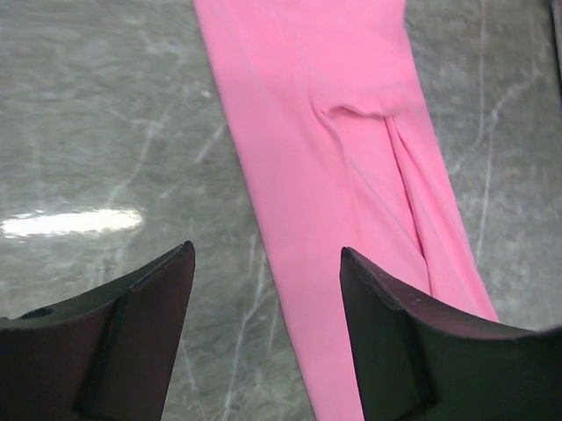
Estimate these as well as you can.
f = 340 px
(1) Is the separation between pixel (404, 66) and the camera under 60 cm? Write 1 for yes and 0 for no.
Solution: 1
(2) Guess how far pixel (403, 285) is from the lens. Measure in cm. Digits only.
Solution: 9.9
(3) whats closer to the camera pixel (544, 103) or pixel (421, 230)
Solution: pixel (421, 230)
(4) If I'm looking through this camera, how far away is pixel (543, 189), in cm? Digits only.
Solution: 50.8
